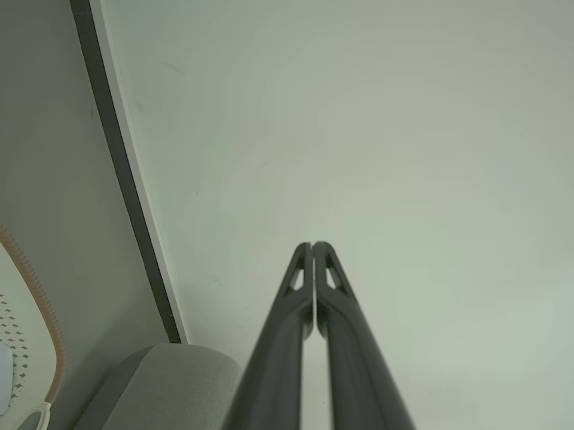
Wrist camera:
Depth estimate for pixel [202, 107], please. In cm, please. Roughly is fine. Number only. 68
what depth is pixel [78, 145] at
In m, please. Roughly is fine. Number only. 0.64
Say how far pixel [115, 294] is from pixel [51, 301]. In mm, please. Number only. 188
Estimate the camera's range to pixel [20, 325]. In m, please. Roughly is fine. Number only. 0.40
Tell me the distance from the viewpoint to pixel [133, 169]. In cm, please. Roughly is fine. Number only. 75
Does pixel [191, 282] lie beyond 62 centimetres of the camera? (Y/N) Y.
